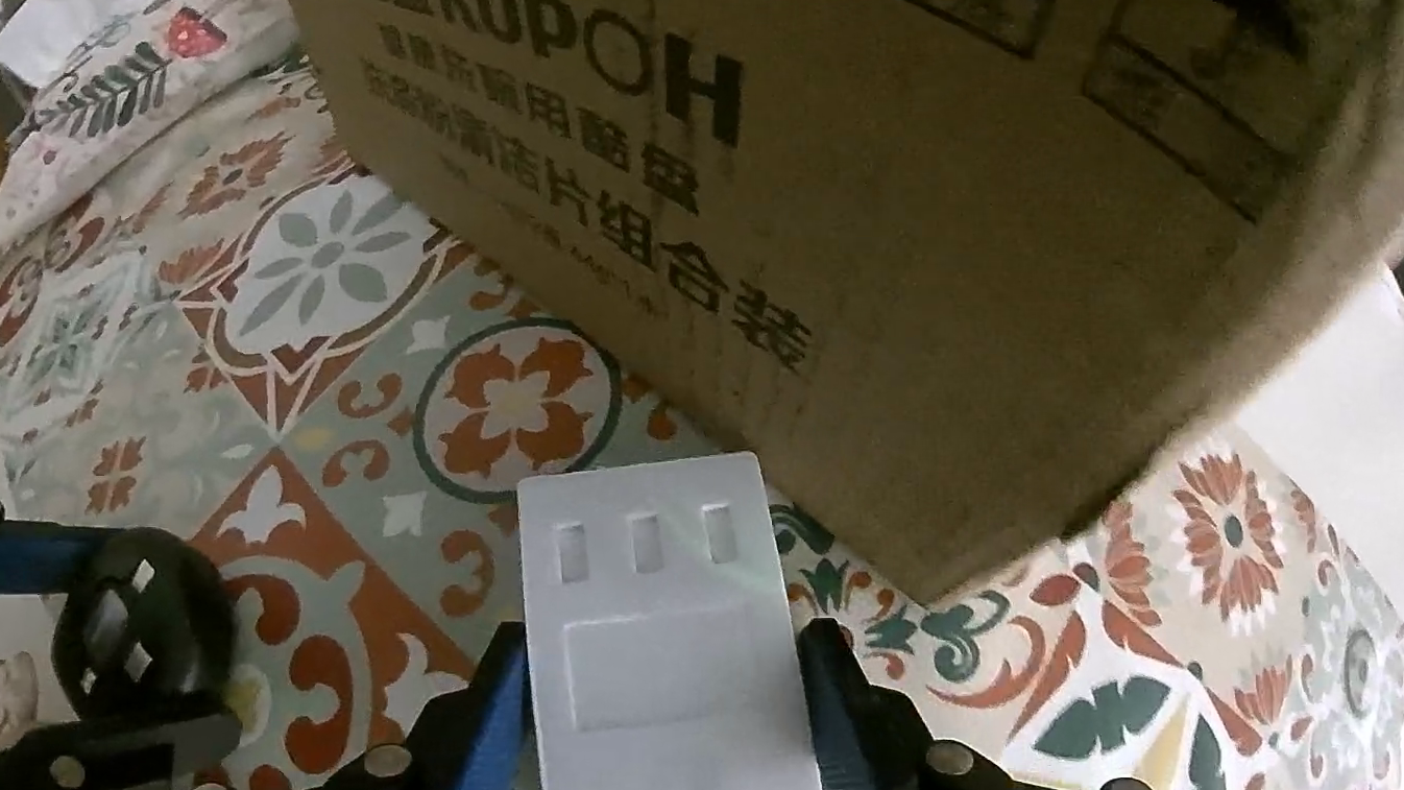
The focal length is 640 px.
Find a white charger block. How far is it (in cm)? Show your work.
Position in the image: (663, 668)
Endpoints: (530, 679), (794, 647)
Apparent span = sqrt((794 - 530)^2 + (679 - 647)^2) = 266 px
Actual span: about 4.6 cm
Depth = focal length * actual span / apparent span = 640 * 4.6 / 266 = 11.1 cm
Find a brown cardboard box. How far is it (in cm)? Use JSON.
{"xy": [947, 117], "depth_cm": 4.6}
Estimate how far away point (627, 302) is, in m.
0.12
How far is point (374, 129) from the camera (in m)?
0.15
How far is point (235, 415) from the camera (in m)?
0.15
